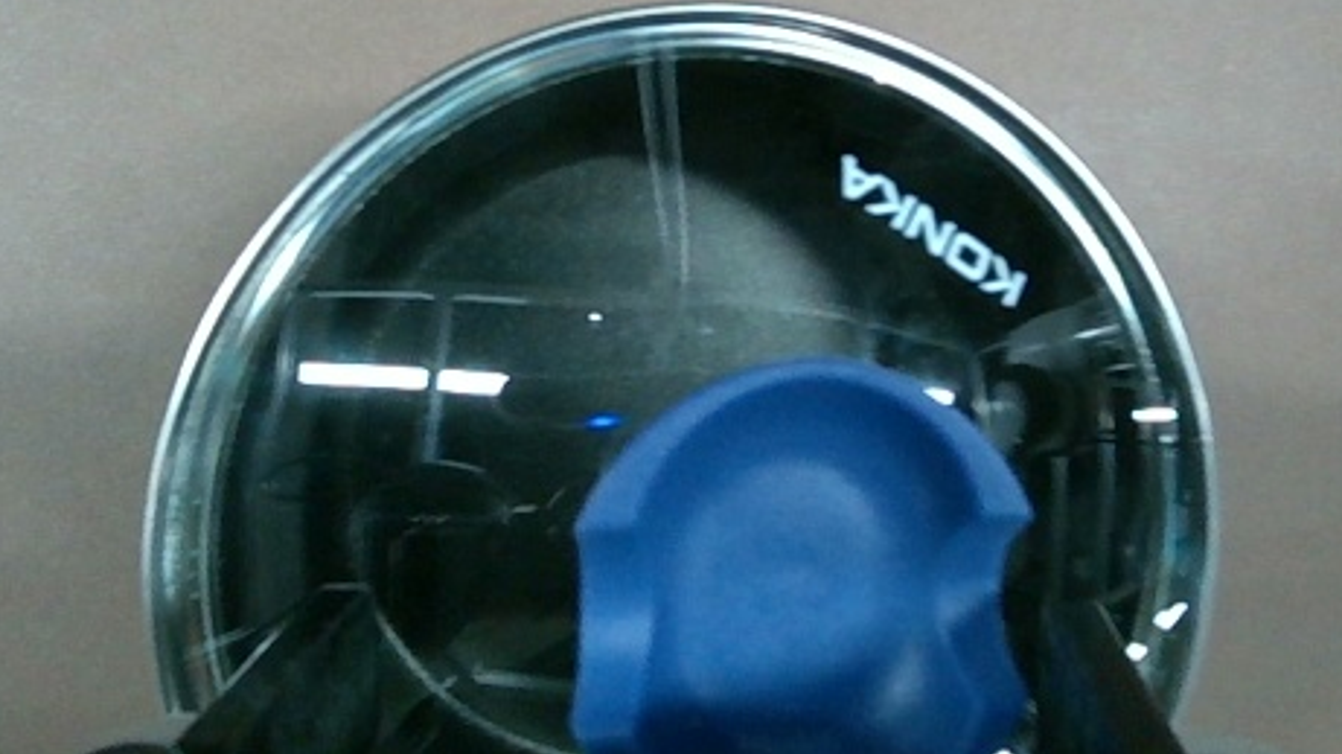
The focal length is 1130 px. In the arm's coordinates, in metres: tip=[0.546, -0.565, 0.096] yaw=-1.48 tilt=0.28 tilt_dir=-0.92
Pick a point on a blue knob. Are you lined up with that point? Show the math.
Blue knob: pixel (801, 682)
Spot straight below the gripper: (709, 663)
Offset right in the image ≈ 0.006 m
Offset up in the image ≈ 0.008 m
Image right, in the arm's axes = (cos(yaw), sin(yaw)) = (cos(-1.48), sin(-1.48)) = (0.091, -0.996)
Image up, in the arm's axes = (-sin(yaw), cos(yaw)) = (0.996, 0.091)
Move = offset right × image right + offset up × image up = 0.006 × (0.091, -0.996) + 0.008 × (0.996, 0.091) = (0.009, -0.005) m
Goal = tip + move = (0.546, -0.565) + (0.009, -0.005) = (0.555, -0.570) m
Length of the move = √(0.009² + (-0.005)²) = 0.010 m
Lined up (within 0.02 m)? 0.010 < 0.02, so yes
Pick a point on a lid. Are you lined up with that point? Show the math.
Lid: pixel (633, 208)
Spot straight below the gripper: (709, 663)
Offset right in the image ≈ -0.007 m
Offset up in the image ≈ 0.070 m
Image right, in the arm's axes = (cos(yaw), sin(yaw)) = (cos(-1.48), sin(-1.48)) = (0.091, -0.996)
Image up, in the arm's axes = (-sin(yaw), cos(yaw)) = (0.996, 0.091)
Move = offset right × image right + offset up × image up = -0.007 × (0.091, -0.996) + 0.070 × (0.996, 0.091) = (0.069, 0.013) m
Goal = tip + move = (0.546, -0.565) + (0.069, 0.013) = (0.615, -0.552) m
Length of the move = √(0.069² + 0.013²) = 0.070 m
Lined up (within 0.02 m)? 0.070 ≥ 0.02, so no
